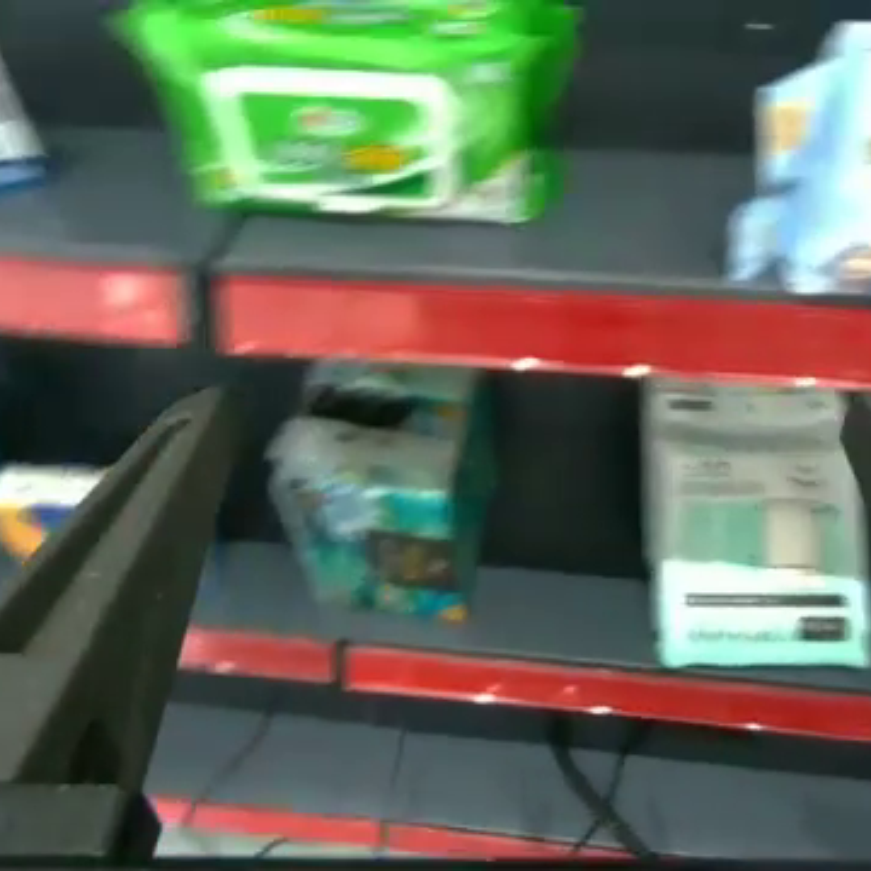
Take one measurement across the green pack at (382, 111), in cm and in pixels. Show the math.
Actual size ≈ 18.7 cm
Endpoints: (168, 111), (548, 111)
Size in the image = 548 − 168 = 380 px
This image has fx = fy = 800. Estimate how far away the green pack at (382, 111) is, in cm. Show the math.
Distance from the camera = focal length × actual size / size in the image = 800 × 18.7 / 380 = 39.4 cm
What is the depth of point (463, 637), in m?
0.683
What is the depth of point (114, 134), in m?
0.495
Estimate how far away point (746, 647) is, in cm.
65.3
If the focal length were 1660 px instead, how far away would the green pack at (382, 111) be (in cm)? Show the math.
Distance from the camera = focal length × actual size / size in the image = 1660 × 18.7 / 380 = 81.7 cm
